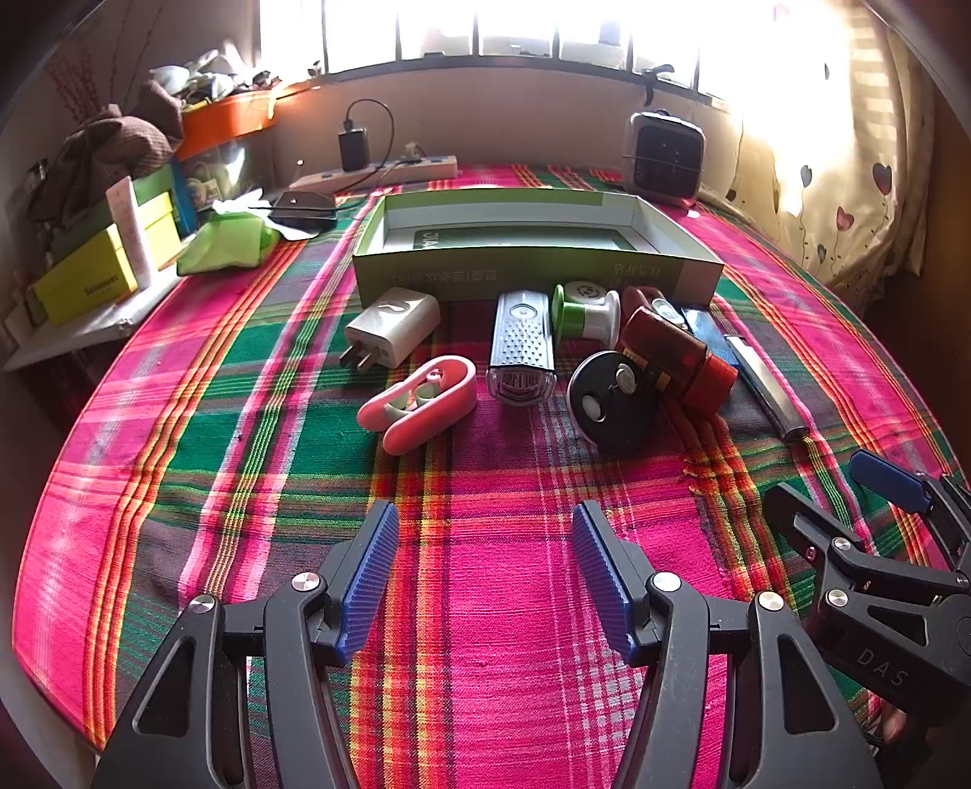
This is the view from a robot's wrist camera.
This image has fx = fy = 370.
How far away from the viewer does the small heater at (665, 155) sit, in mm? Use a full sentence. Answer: The small heater at (665, 155) sits 374 millimeters from the camera.
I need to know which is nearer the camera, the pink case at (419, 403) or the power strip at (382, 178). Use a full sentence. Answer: When the pink case at (419, 403) and the power strip at (382, 178) are compared by distance to the camera, the closer is the pink case.
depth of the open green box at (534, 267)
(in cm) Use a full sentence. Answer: The distance from the camera to the open green box at (534, 267) is 20.1 centimeters.
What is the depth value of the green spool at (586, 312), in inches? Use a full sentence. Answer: From the viewpoint of this photo, the green spool at (586, 312) is 6.7 inches away.
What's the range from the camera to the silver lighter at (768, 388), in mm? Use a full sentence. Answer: From the lens, the silver lighter at (768, 388) is about 158 millimeters away.
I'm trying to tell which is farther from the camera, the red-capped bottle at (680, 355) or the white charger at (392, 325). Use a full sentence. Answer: Checking the red-capped bottle at (680, 355) against the white charger at (392, 325), the farther from the camera turns out to be the white charger.
